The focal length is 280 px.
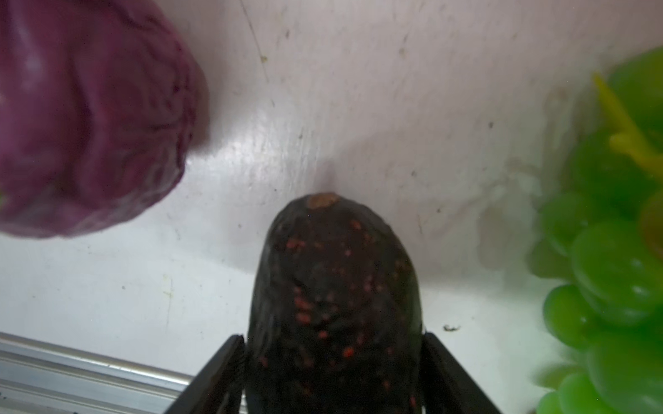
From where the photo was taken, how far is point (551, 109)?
0.260 ft

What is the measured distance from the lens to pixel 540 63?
7.4 centimetres

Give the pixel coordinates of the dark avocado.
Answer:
(333,287)

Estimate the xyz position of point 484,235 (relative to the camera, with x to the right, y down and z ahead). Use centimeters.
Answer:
(5.5, 0.9, 10.2)

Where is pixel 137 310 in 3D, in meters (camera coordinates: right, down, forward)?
(-0.092, 0.046, 0.137)

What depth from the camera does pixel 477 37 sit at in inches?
2.83

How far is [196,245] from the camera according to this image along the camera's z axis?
0.375 ft

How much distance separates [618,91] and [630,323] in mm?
54

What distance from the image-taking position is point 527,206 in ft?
0.311

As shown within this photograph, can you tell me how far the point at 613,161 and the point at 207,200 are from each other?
120 millimetres

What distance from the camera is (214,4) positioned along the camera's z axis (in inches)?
2.87

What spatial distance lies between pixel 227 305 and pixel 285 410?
0.242 feet

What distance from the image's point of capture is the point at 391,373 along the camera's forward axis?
68 millimetres

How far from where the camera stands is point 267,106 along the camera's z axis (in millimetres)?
85

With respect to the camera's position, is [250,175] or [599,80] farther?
[250,175]

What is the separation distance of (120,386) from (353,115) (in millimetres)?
199

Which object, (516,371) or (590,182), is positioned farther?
(516,371)
